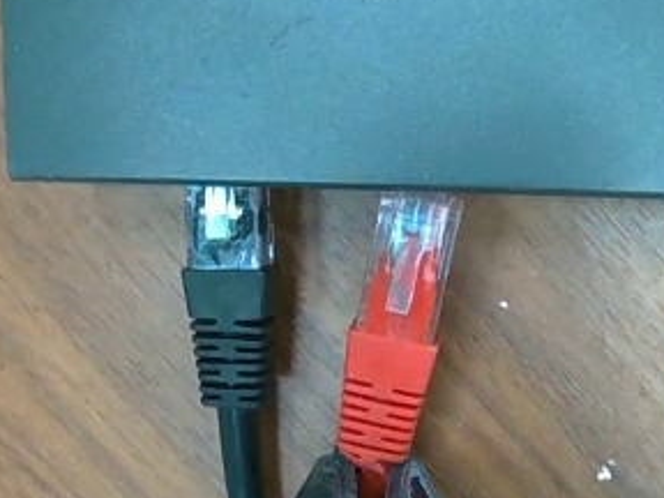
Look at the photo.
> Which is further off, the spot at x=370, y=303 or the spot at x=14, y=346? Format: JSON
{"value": "spot at x=14, y=346"}
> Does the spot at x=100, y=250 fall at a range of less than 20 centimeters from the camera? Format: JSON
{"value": true}
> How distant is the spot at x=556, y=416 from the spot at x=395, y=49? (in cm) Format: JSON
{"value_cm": 6.5}
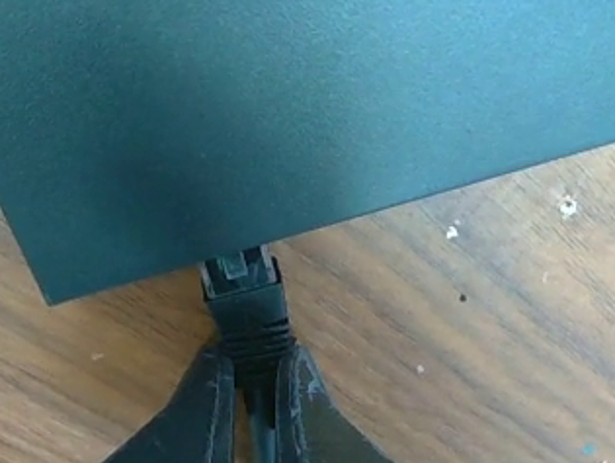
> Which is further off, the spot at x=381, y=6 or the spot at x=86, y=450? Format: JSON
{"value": "spot at x=86, y=450"}
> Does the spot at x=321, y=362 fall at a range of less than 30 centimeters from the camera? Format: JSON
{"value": true}
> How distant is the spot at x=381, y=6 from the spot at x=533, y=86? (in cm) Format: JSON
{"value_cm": 2.5}
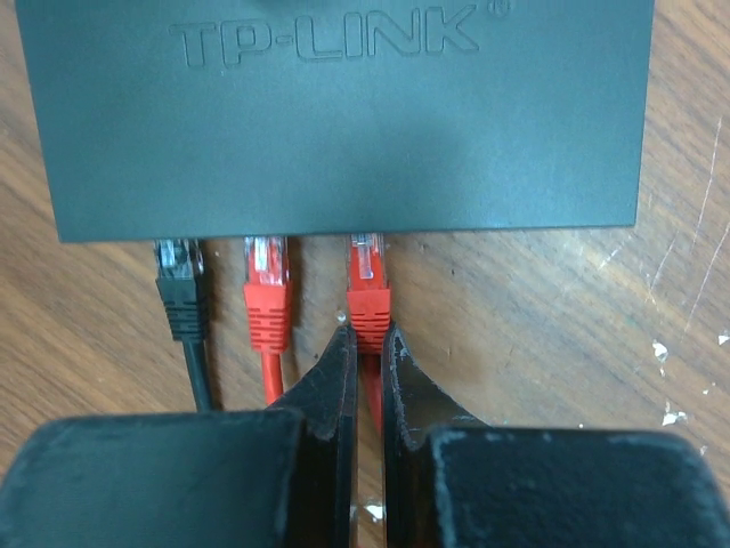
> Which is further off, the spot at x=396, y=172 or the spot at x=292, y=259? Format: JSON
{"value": "spot at x=292, y=259"}
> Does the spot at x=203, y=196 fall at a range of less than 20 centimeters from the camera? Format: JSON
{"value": true}
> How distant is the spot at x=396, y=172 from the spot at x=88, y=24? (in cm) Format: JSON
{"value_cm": 8.7}
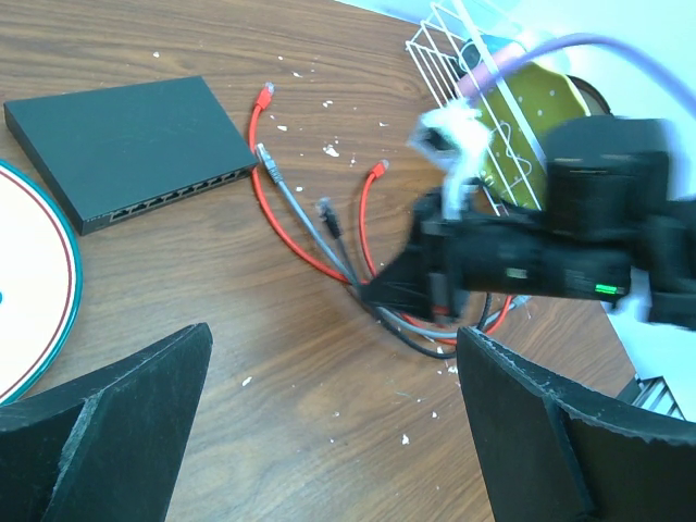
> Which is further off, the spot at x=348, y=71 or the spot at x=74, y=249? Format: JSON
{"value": "spot at x=348, y=71"}
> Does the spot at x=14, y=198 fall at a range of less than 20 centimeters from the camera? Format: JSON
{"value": false}
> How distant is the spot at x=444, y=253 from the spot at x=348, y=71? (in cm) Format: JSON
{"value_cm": 38.2}
